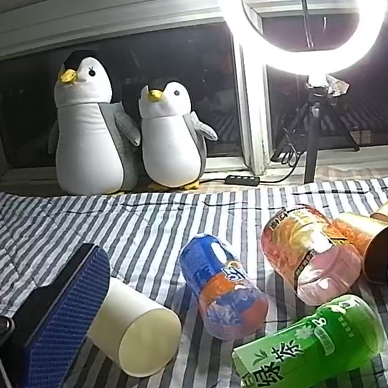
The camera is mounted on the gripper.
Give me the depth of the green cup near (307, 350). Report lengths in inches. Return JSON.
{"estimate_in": 10.9}
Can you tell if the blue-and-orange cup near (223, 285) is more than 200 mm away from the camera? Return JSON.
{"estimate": true}
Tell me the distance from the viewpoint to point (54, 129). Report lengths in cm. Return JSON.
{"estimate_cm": 78.6}
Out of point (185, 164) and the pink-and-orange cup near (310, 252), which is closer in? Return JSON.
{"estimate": "pink-and-orange cup near (310, 252)"}
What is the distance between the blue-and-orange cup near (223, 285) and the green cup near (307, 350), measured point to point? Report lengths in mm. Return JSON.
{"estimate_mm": 112}
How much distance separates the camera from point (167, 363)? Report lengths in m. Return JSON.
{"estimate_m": 0.358}
